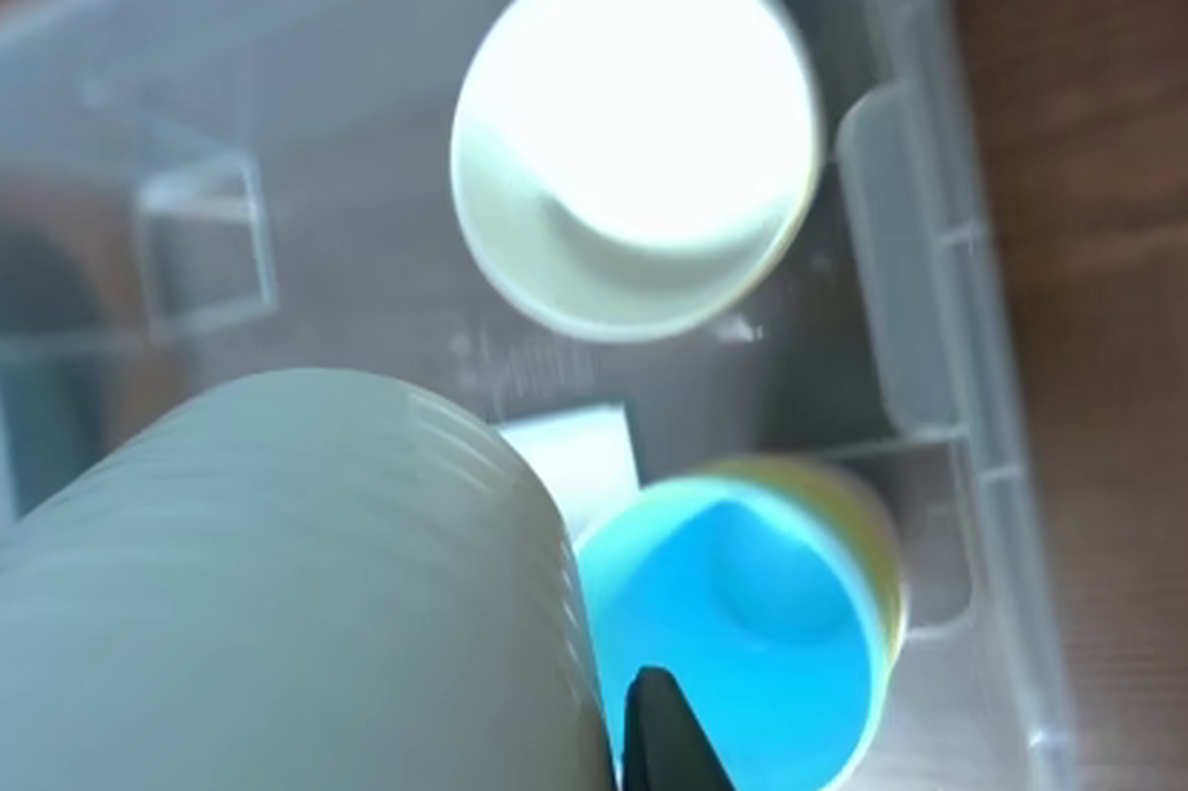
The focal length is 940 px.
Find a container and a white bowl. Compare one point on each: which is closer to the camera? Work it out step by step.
Container: at (130, 176), depth: about 43.9 cm
White bowl: at (637, 153), depth: about 30.0 cm
Depths: 30.0 < 43.9
Closer to the camera: white bowl
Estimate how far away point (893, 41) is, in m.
0.318
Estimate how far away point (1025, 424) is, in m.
0.312
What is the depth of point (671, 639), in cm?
27.7
